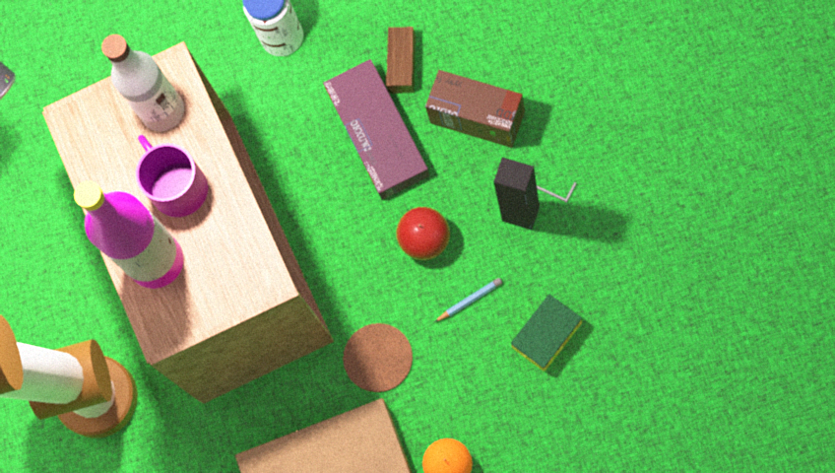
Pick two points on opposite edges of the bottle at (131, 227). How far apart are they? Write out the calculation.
Physical size ≈ 7.1 cm
Opposite edges: (105, 253), (148, 211)
Size in pixels = sqrt((148 - 105)^2 + (253 - 211)^2) = 60 px
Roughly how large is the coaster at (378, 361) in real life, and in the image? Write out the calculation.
Physical size ≈ 9.9 cm
Opposite edges: (378, 323), (378, 391)
Size in pixels = 391 - 323 = 68 px
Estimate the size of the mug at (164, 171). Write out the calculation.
Physical size ≈ 10.8 cm
Opposite edges: (141, 146), (198, 208)
Size in pixels = sqrt((198 - 141)^2 + (208 - 146)^2) = 84 px
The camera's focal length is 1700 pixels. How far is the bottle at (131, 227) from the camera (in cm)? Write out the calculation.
Distance from the camera = focal length * physical size / size in pixels = 1700 * 7.1 / 60 = 201.2 cm
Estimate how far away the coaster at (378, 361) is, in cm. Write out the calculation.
Distance from the camera = focal length * physical size / size in pixels = 1700 * 9.9 / 68 = 247.5 cm
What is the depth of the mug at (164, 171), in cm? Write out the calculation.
Distance from the camera = focal length * physical size / size in pixels = 1700 * 10.8 / 84 = 218.6 cm
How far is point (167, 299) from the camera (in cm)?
220.7
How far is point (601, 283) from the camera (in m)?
2.450
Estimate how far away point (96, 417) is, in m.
2.442
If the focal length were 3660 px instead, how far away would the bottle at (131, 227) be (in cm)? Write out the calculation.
Distance from the camera = focal length * physical size / size in pixels = 3660 * 7.1 / 60 = 433.1 cm
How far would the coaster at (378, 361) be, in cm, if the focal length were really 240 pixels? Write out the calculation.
Distance from the camera = focal length * physical size / size in pixels = 240 * 9.9 / 68 = 34.9 cm
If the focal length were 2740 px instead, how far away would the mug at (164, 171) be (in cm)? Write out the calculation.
Distance from the camera = focal length * physical size / size in pixels = 2740 * 10.8 / 84 = 352.3 cm
